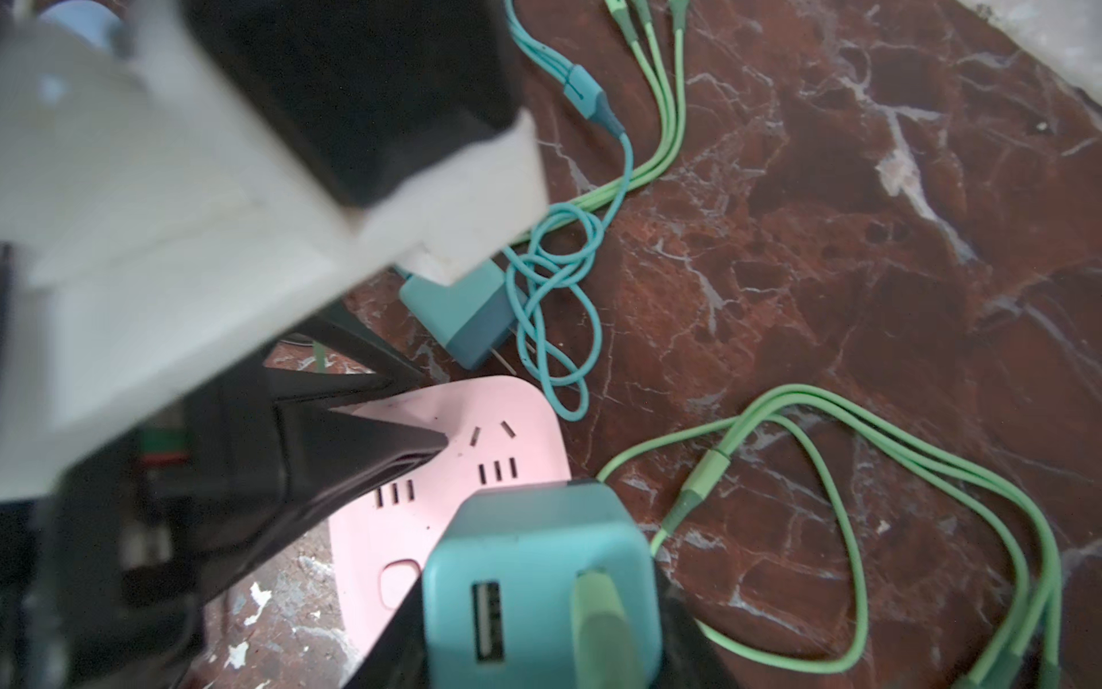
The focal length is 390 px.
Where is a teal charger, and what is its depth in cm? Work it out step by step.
Position in the image: (541, 596)
Edge pixels: (423, 592), (654, 582)
Apparent size = √((654 − 423)² + (592 − 582)²) = 231 px
True size ≈ 3.9 cm
Distance = focal length × true size / apparent size = 390 × 3.9 / 231 = 6.6 cm
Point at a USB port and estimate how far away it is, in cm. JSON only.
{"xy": [484, 592], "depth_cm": 6.7}
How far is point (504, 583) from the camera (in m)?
0.066
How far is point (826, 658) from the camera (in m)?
0.171
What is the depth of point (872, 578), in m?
0.175
